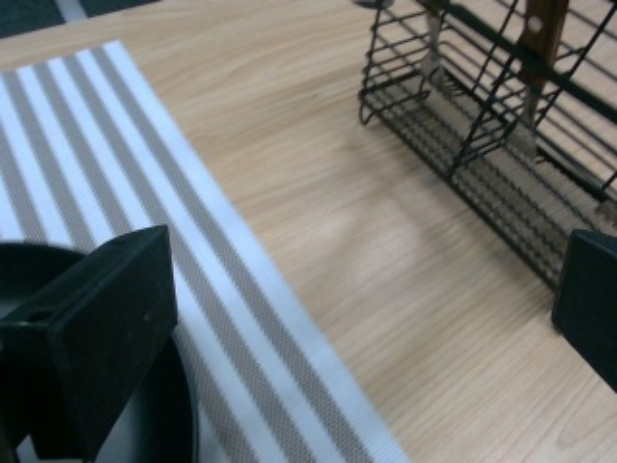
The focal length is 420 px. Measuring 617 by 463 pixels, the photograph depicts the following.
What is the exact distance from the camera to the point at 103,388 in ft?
0.225

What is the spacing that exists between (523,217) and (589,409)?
0.122 meters

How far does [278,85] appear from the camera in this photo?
345 mm

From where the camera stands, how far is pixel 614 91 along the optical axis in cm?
37.2

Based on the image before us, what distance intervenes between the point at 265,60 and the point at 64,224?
20.9 cm

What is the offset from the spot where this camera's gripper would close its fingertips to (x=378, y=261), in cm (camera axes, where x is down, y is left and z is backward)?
(1.2, -2.9, -14.6)

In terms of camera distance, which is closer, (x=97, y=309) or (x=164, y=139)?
(x=97, y=309)

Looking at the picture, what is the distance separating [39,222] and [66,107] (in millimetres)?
105

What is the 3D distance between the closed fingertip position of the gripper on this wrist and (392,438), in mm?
135

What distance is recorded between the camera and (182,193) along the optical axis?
27.9 centimetres

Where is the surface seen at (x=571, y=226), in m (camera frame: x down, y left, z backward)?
(-0.003, -0.182, -0.281)

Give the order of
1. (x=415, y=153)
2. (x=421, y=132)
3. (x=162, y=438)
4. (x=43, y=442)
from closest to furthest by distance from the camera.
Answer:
(x=43, y=442), (x=162, y=438), (x=415, y=153), (x=421, y=132)

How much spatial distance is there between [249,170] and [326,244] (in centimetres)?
7.8

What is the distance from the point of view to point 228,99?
332 millimetres

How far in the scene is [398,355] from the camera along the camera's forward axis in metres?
0.226

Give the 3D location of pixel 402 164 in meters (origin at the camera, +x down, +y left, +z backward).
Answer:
(-0.049, -0.069, -0.304)

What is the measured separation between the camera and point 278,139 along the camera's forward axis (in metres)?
0.311

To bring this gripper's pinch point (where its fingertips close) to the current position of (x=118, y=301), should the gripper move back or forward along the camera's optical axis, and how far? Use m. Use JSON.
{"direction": "back", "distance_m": 0.040}

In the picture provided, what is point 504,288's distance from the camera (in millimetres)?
251

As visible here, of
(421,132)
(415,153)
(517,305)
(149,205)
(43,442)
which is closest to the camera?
(43,442)

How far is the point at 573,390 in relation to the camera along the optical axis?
219 mm

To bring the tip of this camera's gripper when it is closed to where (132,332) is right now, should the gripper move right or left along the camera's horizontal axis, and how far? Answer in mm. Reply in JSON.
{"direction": "left", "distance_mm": 47}

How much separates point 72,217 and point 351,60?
25.7 centimetres

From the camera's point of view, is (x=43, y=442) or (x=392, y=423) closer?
(x=43, y=442)

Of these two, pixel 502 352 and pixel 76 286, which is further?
pixel 502 352

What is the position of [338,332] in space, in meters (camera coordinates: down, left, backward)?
(0.056, -0.017, -0.232)
